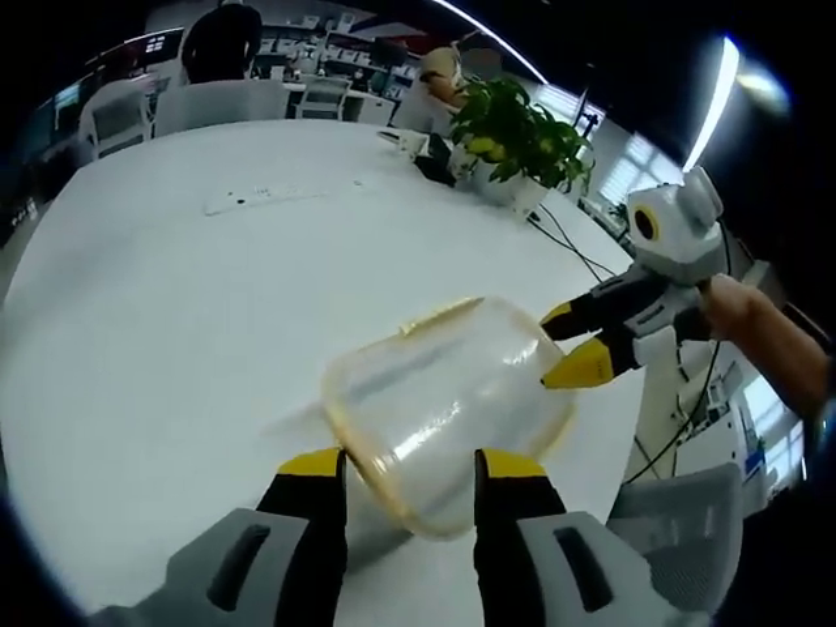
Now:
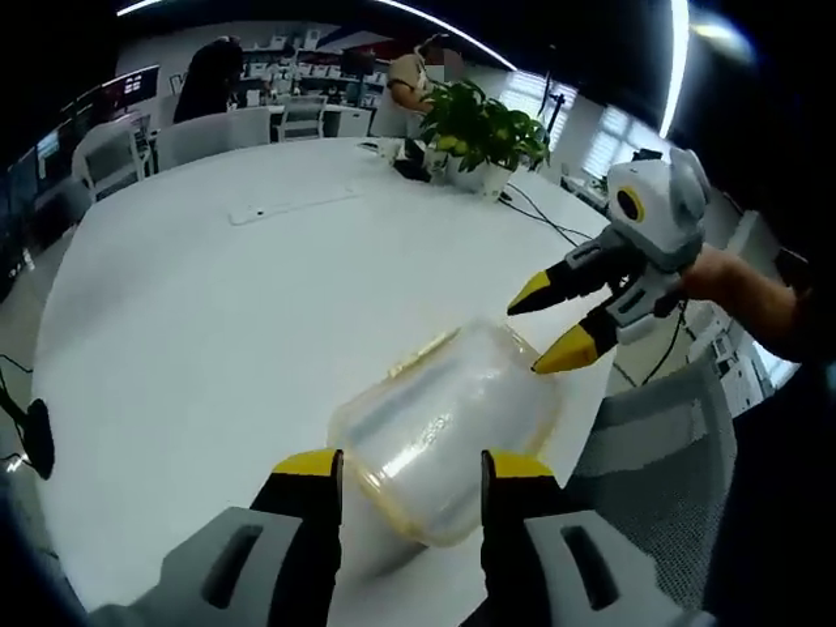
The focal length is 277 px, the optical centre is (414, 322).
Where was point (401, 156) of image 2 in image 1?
[424, 152]
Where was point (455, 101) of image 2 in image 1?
[495, 99]
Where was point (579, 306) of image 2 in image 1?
hidden
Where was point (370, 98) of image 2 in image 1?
[395, 90]
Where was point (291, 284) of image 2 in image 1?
[264, 312]
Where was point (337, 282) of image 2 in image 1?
[327, 318]
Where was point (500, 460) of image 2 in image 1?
on the gripper
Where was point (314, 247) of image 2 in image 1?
[303, 257]
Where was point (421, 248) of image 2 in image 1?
[442, 275]
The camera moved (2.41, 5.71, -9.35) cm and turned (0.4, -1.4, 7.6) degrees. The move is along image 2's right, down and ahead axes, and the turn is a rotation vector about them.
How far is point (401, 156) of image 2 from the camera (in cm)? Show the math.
In image 1: (424, 152)
Lens distortion: too large to triangulate
Depth ≈ 82.5 cm
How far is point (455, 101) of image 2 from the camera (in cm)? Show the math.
In image 1: (495, 99)
Lens distortion: too large to triangulate
Depth ≈ 56.9 cm
